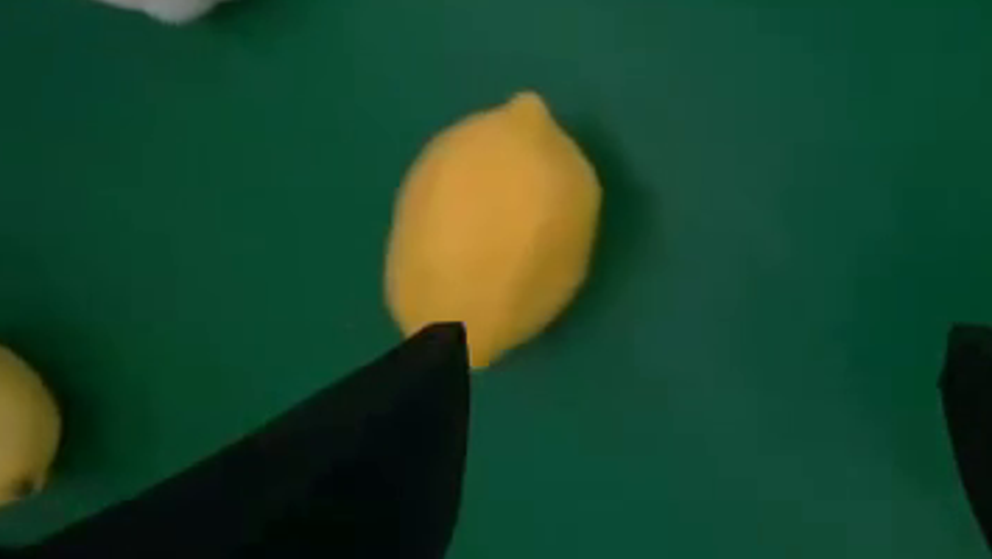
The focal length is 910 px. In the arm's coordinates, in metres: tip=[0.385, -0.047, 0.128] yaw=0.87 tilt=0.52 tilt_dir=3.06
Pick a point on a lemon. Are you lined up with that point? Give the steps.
Lemon: at (490, 227)
Where the gripper would land: (832, 303)
Error right in the picture ~ -0.072 m
Error up in the picture ~ 0.019 m
Picture right, in the arm's axes = (cos(yaw), sin(yaw)) = (cos(0.87), sin(0.87)) = (0.645, 0.764)
Picture up, in the arm's axes = (-sin(yaw), cos(yaw)) = (-0.764, 0.645)
Move = error right * picture right + error up * picture up = -0.072 * (0.645, 0.764) + 0.019 * (-0.764, 0.645) = (-0.061, -0.043) m
Goal = tip + move = (0.385, -0.047) + (-0.061, -0.043) = (0.324, -0.090) m
Distance to move = sqrt((-0.061)**2 + (-0.043)**2) = 0.075 m
Lined up (within 0.02 m)? 0.075 >= 0.02, so no
